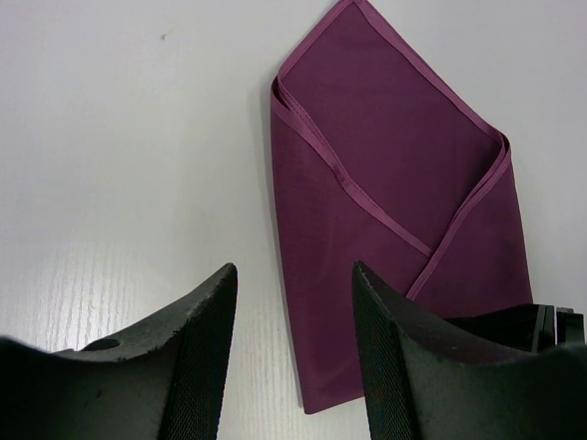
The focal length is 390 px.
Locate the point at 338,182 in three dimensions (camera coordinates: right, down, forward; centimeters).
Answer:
(3.7, -3.1, 32.3)

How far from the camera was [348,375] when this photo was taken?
30.3cm

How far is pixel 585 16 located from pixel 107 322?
598 millimetres

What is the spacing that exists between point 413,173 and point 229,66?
18.2cm

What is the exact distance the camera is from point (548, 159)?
41.0 cm

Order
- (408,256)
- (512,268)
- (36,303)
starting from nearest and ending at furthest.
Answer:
1. (36,303)
2. (408,256)
3. (512,268)

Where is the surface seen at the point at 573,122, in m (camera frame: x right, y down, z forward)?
(0.312, -0.109, 0.430)

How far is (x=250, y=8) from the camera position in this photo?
12.54 inches

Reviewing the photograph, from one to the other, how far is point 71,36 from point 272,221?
193 millimetres

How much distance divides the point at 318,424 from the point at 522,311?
0.588 ft

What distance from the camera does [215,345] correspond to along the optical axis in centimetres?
10.8

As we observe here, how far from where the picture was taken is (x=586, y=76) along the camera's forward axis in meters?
0.446

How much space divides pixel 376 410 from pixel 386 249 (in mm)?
239

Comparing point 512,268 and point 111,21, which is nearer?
point 111,21

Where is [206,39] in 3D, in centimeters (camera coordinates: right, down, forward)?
(-6.8, -14.1, 30.3)

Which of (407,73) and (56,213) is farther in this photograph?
(407,73)

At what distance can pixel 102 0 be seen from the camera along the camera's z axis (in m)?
0.281

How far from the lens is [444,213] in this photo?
0.355 metres

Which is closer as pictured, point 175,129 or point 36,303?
point 36,303

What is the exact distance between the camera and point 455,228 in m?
0.355

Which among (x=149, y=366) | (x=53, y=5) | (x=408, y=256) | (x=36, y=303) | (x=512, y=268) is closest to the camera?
(x=149, y=366)

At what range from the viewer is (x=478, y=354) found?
70 mm

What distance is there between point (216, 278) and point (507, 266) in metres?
0.332
